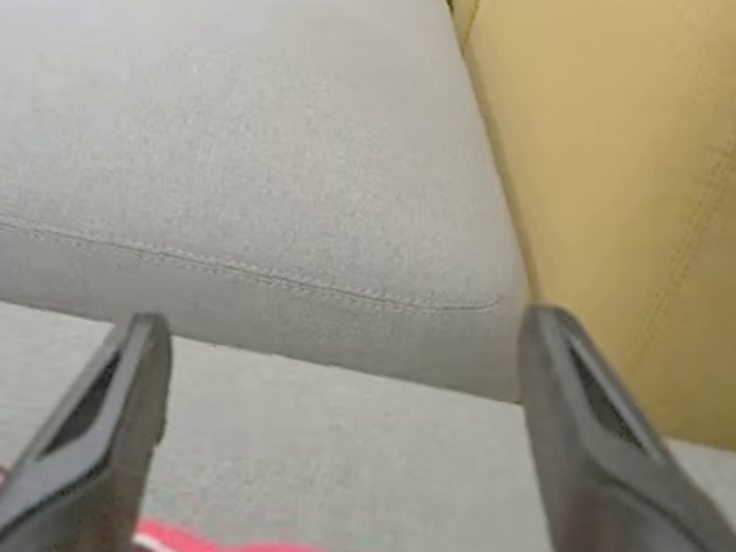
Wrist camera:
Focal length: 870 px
how far away is the spot at pixel column 613, row 344 from the camera in this shot
Tell me briefly. Its depth is about 0.540 meters.
How distant is the spot at pixel column 717, row 363 from the spot at pixel column 78, row 434? Tell me briefly. Estimated: 0.479 meters.
Tell me whether the spot at pixel column 78, row 434 is closer to the camera than the spot at pixel column 717, row 363. Answer yes or no. yes
how far away is the spot at pixel column 41, row 229 from the camera in this shot
Tell me briefly. Maybe 0.531 meters.
